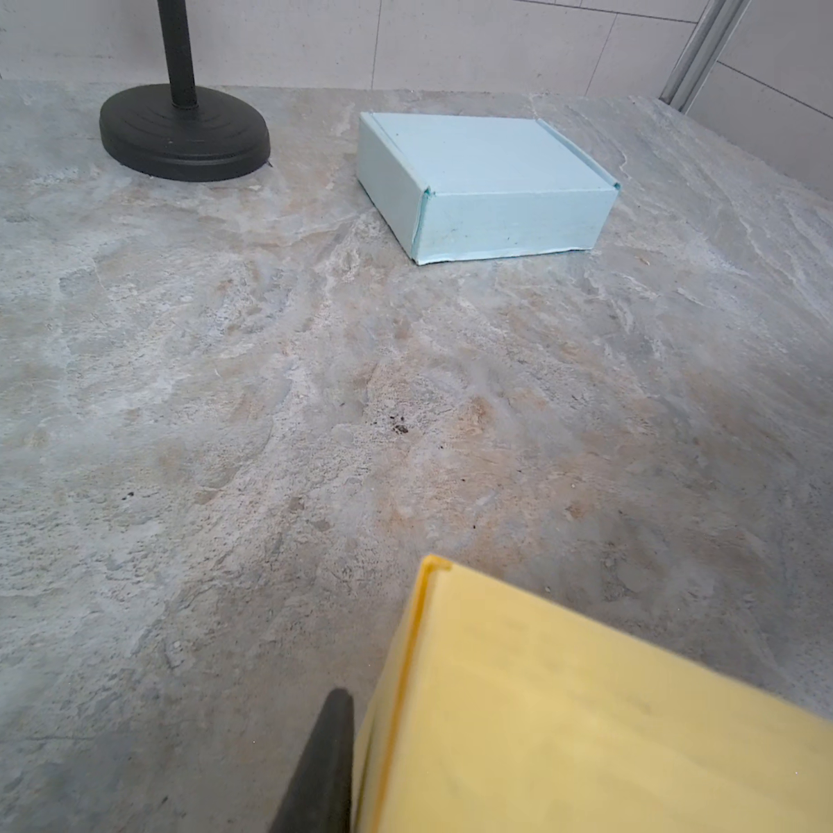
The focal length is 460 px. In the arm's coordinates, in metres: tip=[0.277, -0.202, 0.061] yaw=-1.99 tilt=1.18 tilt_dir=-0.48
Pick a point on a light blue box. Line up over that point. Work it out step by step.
Light blue box: at (477, 189)
Spot straight below the gripper: (340, 763)
Offset right in the image ≈ 0.068 m
Offset up in the image ≈ 0.269 m
Image right, in the arm's axes = (cos(yaw), sin(yaw)) = (cos(-1.99), sin(-1.99)) = (-0.407, -0.913)
Image up, in the arm's axes = (-sin(yaw), cos(yaw)) = (0.913, -0.407)
Move = offset right * image right + offset up * image up = 0.068 * (-0.407, -0.913) + 0.269 * (0.913, -0.407) = (0.218, -0.172) m
Goal = tip + move = (0.277, -0.202) + (0.218, -0.172) = (0.495, -0.374) m
Length of the move = sqrt(0.218^2 + (-0.172)^2) = 0.278 m
Lined up before moving (within 0.02 m)? 0.278 >= 0.02, so no
